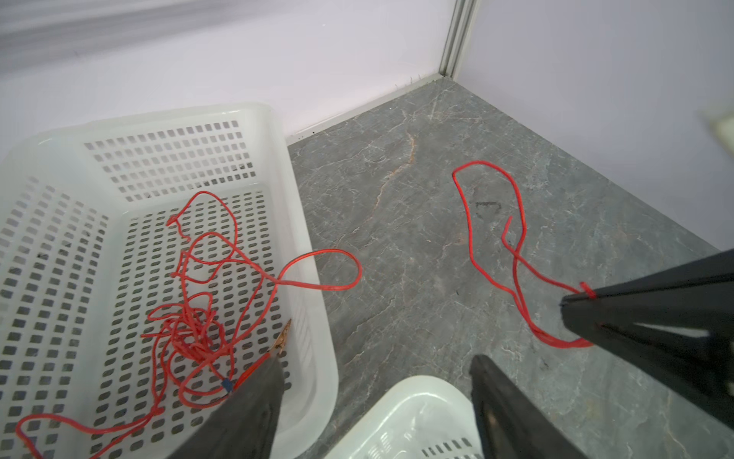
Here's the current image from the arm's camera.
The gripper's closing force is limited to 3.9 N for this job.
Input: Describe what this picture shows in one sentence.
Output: A black gripper at the right holds a piece of red cord above a grey surface, with more tangled red cord in a white perforated basket at the left and part of another white container at the bottom.
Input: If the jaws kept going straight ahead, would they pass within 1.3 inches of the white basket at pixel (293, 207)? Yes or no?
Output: No
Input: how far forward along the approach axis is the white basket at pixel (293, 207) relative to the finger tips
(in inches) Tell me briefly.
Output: Around 6.6 inches forward.
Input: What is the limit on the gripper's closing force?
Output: The closing force is limited to 3.9 N.
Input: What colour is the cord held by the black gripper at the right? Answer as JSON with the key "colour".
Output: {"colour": "red"}
